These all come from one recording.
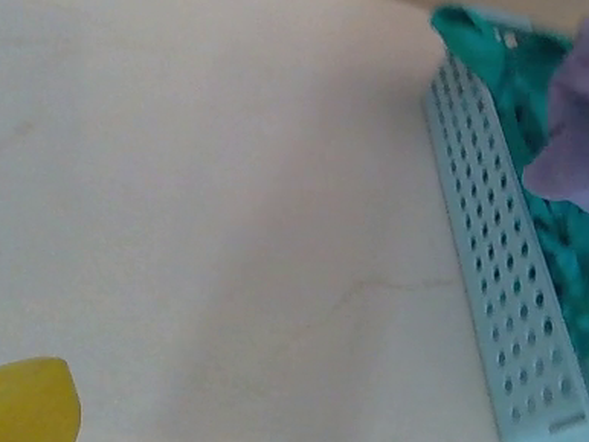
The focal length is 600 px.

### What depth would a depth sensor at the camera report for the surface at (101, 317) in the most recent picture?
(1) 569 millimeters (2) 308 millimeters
2

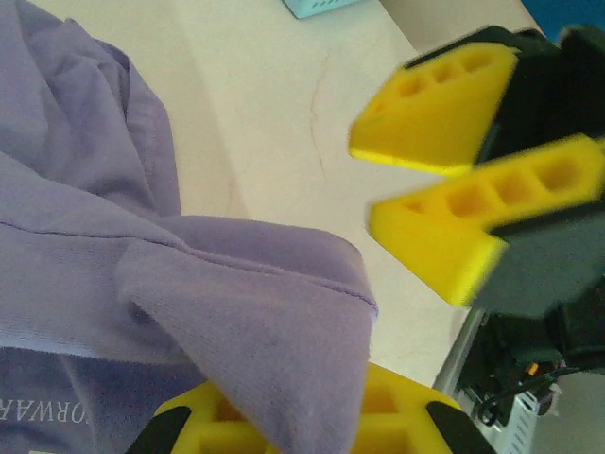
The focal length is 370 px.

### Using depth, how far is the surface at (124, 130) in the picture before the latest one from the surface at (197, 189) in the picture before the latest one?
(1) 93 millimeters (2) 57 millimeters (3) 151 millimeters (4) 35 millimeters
2

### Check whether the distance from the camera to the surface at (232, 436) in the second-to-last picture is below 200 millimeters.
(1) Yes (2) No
2

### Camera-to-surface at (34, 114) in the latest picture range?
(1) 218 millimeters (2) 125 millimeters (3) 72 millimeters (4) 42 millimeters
1

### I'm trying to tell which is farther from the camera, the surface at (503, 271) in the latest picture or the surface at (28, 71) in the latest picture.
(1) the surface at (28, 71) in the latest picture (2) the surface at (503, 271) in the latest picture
1

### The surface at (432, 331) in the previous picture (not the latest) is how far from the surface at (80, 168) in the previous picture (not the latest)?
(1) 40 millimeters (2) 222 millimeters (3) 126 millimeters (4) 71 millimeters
2

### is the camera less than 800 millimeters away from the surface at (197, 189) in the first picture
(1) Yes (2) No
1

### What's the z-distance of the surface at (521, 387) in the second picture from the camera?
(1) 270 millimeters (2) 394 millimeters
2

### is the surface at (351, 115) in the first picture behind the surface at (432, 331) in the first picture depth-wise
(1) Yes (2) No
1

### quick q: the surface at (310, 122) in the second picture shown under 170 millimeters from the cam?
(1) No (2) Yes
1

